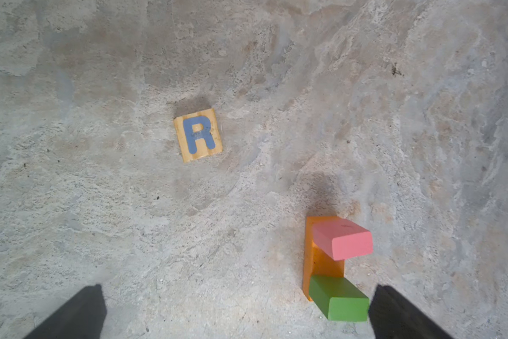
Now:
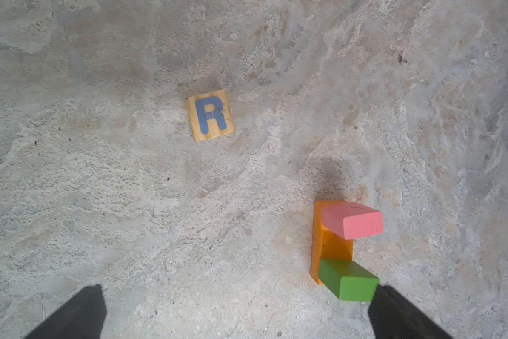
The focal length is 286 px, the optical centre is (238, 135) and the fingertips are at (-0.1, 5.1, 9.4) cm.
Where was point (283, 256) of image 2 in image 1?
[275, 272]
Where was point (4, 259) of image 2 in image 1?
out of view
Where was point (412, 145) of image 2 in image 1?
[406, 158]
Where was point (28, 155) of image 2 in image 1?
[18, 177]
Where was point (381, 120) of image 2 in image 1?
[374, 134]
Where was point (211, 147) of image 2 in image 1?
[200, 166]
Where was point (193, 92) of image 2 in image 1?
[182, 111]
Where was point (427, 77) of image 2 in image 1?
[422, 89]
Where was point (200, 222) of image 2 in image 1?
[190, 240]
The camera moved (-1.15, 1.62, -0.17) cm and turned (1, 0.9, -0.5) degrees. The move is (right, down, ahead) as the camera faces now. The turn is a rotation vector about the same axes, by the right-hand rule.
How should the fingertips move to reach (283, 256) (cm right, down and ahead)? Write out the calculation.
Match in image 1: (275, 272)
Lens distortion: small
Corrected for the turn = (275, 272) rotated by (-1, -0.9, 0.5) degrees = (270, 278)
Parallax in y = 278 - 256 = 22 px
Pixels from centre = 278 - 135 = 143 px
Depth = (focal length · move down - pixels from centre · move ahead) / parallax = (286 · 1.62 - 143 · (-0.17)) / 22 = (463.32 - (-24.31)) / 22 = 487.63 / 22 = 22.2 cm
Right of the camera ≈ 3.5 cm
Down from the camera ≈ 8.7 cm
Offset = (right, down, depth) - fingertips = (3.5, 8.7, 22.2) - (-0.1, 5.1, 9.4) = (3.6, 3.6, 12.8) cm
Between the fingers? no
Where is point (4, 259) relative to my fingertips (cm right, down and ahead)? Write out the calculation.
Match in image 1: out of view, so can't triangulate
Estimated depth ≈ 19.1 cm
Right of the camera ≈ -15.6 cm
Down from the camera ≈ 7.6 cm
Offset = (right, down, depth) - fingertips = (-15.6, 7.6, 19.1) - (-0.1, 5.1, 9.4) = (-15.5, 2.5, 9.7) cm
Between the fingers? no
